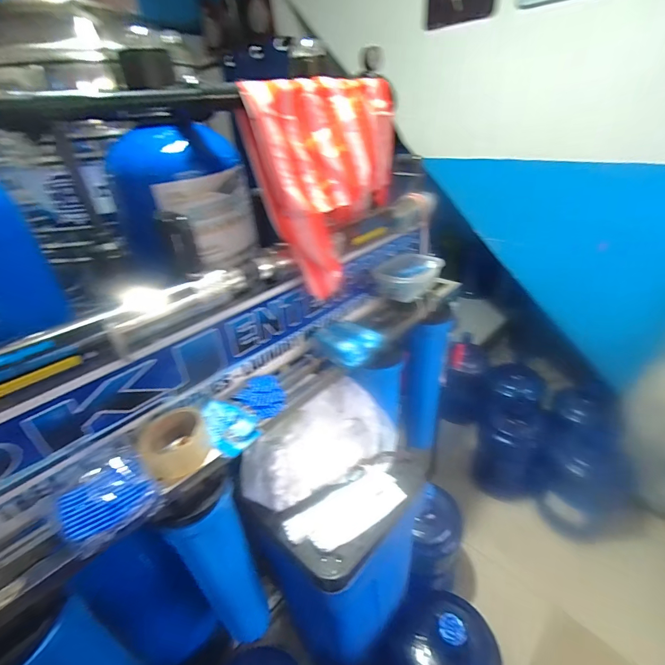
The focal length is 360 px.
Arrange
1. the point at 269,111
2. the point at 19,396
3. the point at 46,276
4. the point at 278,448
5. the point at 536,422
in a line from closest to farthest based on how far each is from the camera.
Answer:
the point at 19,396
the point at 269,111
the point at 46,276
the point at 278,448
the point at 536,422

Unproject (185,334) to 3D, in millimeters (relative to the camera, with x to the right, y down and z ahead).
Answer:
(-236, 4, 579)

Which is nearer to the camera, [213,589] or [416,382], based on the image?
[213,589]

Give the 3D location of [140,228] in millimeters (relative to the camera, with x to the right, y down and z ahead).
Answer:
(-343, -186, 644)

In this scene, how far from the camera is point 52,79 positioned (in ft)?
3.24

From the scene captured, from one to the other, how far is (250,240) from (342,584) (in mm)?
664

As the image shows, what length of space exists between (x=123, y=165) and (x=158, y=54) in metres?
0.19

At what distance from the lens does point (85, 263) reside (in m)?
1.26

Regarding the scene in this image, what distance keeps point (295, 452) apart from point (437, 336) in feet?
1.70

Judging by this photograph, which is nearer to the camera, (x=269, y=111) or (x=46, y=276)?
(x=269, y=111)

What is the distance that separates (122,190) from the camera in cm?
61.0

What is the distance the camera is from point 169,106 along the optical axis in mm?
563

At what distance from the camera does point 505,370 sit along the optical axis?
1645 mm

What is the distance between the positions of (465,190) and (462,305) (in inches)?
47.21

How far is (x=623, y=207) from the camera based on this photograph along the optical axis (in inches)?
56.04

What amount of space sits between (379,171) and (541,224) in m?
1.26

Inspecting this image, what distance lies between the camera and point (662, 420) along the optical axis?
136.3cm

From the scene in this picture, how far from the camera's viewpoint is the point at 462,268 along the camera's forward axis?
2628 mm

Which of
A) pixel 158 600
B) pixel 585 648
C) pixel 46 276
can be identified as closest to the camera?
pixel 46 276

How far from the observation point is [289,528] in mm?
664

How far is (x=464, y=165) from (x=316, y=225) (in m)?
1.28

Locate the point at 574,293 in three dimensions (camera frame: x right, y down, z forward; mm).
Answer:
(1094, -176, 1626)

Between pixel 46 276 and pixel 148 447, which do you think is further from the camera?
pixel 46 276
